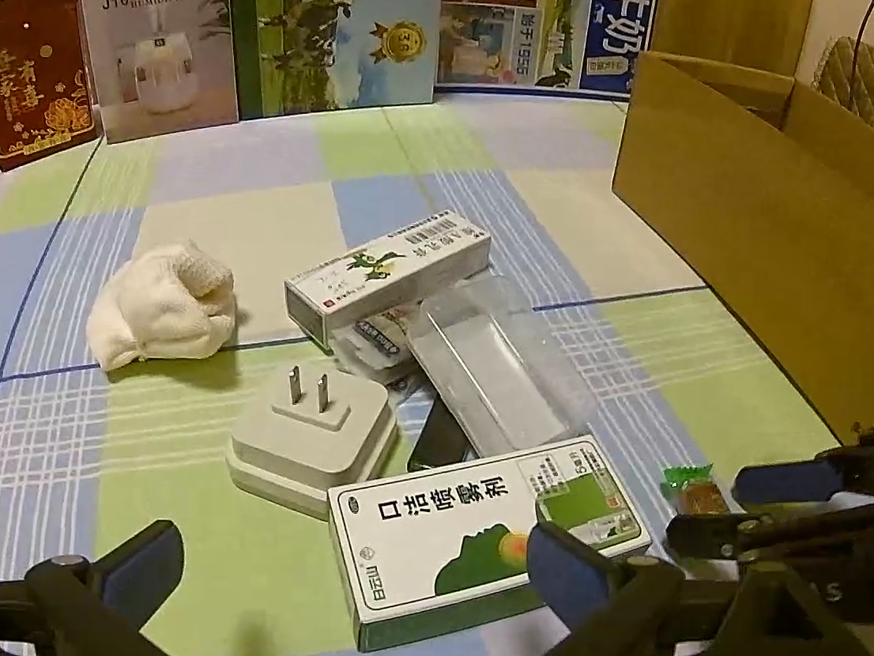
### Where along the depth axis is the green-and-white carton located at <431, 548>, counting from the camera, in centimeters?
20.0 cm.

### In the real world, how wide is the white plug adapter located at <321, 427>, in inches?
2.4 in.

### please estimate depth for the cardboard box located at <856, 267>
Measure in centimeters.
22.8 cm.

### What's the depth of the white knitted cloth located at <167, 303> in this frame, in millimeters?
266 mm.

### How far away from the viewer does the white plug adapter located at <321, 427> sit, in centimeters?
24.3 cm.

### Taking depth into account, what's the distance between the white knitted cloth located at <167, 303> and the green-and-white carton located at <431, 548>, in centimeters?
16.3 cm.

